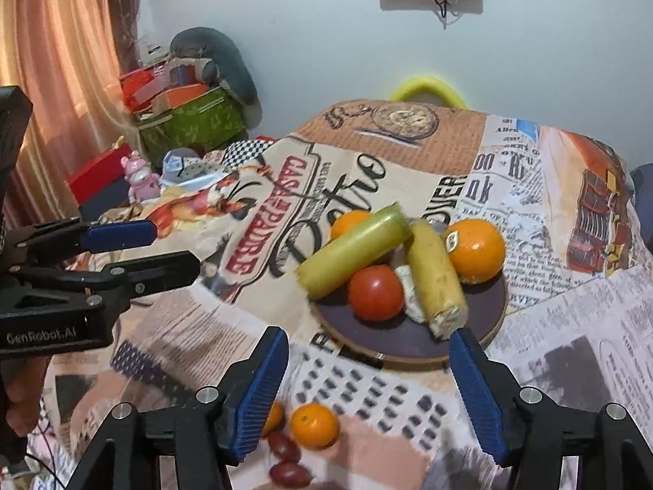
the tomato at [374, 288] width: 4.6 centimeters
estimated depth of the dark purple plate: 25.9 centimeters
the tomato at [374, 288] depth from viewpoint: 25.3 centimeters
